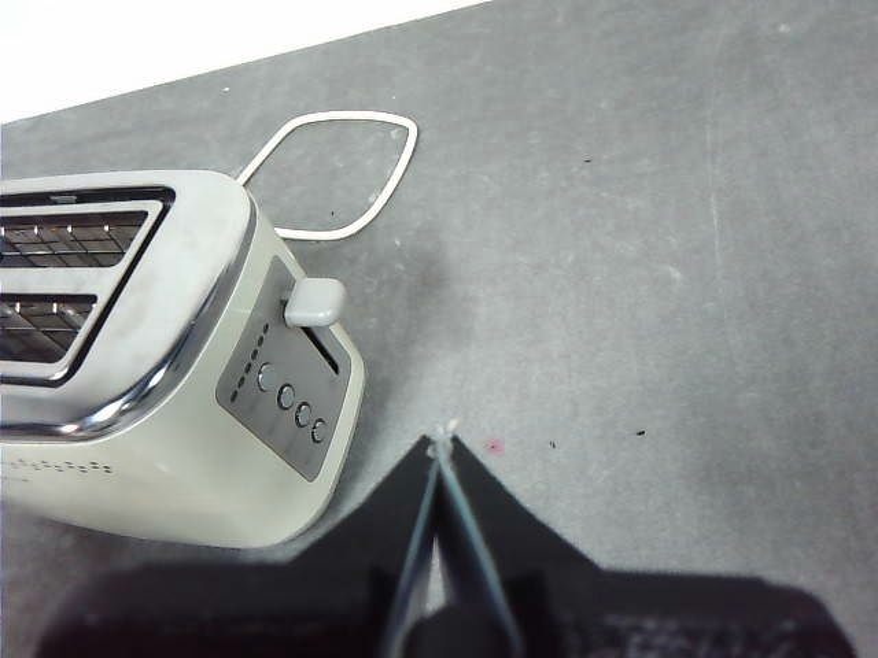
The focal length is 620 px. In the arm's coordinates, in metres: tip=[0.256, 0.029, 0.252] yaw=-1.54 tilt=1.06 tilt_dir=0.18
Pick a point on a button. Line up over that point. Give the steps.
Button: at (284, 396)
Where the gripper would land: below the image
Error right in the image ≈ -0.118 m
Error up in the image ≈ 0.104 m
Image right, in the arm's axes = (cos(yaw), sin(yaw)) = (cos(-1.54), sin(-1.54)) = (0.031, -1.000)
Image up, in the arm's axes = (-sin(yaw), cos(yaw)) = (1.000, 0.031)
Move = error right · image right + error up · image up = -0.118 · (0.031, -1.000) + 0.104 · (1.000, 0.031) = (0.100, 0.121) m
New position = tip + move = (0.256, 0.029) + (0.100, 0.121) = (0.356, 0.150) m
Length of the move = √(0.100² + 0.121²) = 0.157 m
Already lined up (within 0.02 m)? 0.157 ≥ 0.02, so no
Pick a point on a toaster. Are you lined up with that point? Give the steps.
Toaster: at (181, 373)
Where the gripper would land: below the image
Error right in the image ≈ -0.128 m
Error up in the image ≈ 0.078 m
Image right, in the arm's axes = (cos(yaw), sin(yaw)) = (cos(-1.54), sin(-1.54)) = (0.031, -1.000)
Image up, in the arm's axes = (-sin(yaw), cos(yaw)) = (1.000, 0.031)
Move = error right · image right + error up · image up = -0.128 · (0.031, -1.000) + 0.078 · (1.000, 0.031) = (0.074, 0.130) m
New position = tip + move = (0.256, 0.029) + (0.074, 0.130) = (0.330, 0.159) m
Length of the move = √(0.074² + 0.130²) = 0.150 m
Lined up (within 0.02 m)? 0.150 ≥ 0.02, so no
